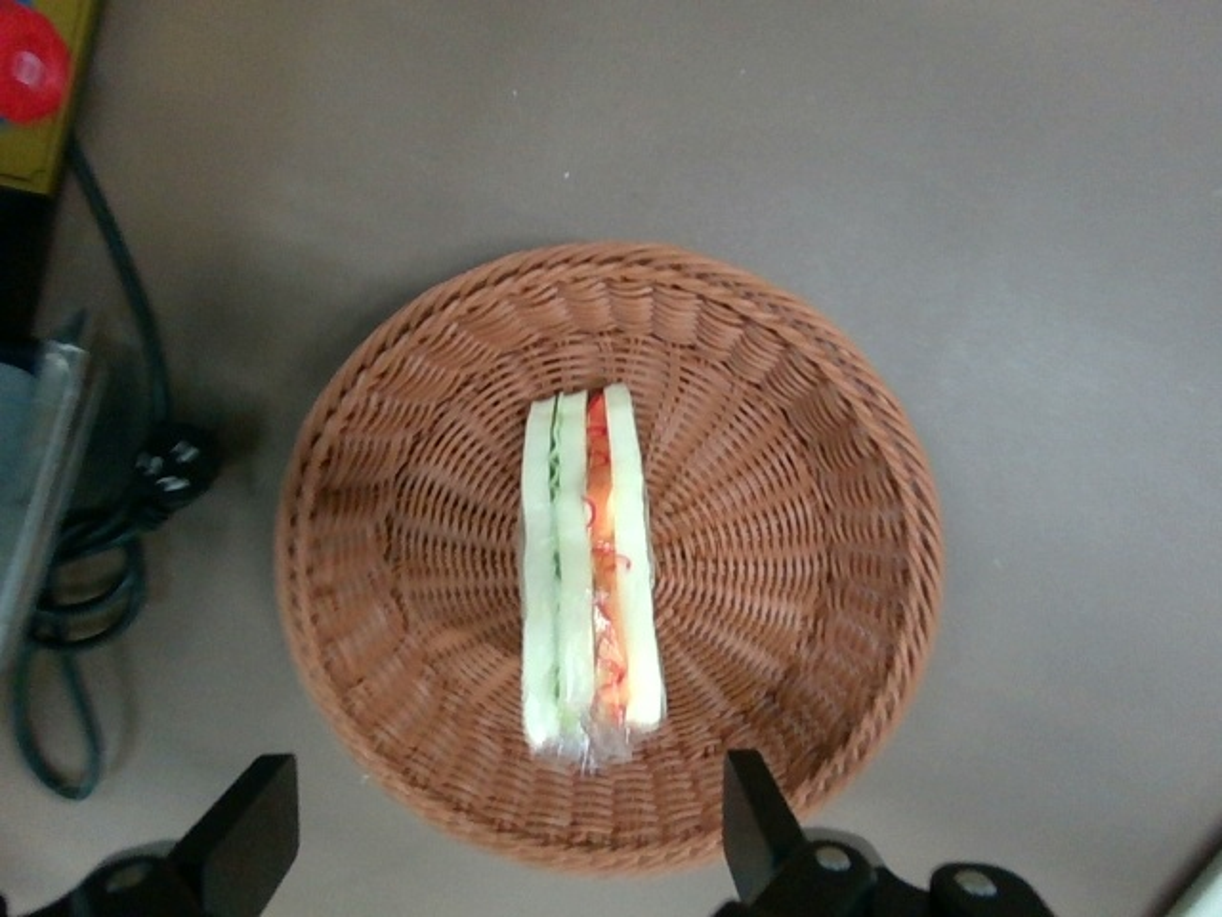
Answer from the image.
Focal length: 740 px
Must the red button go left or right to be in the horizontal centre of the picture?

right

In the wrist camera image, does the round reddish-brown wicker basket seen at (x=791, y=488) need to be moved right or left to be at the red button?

left

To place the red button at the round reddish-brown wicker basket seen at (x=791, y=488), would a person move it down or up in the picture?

down

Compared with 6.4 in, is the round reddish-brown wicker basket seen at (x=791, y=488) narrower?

no

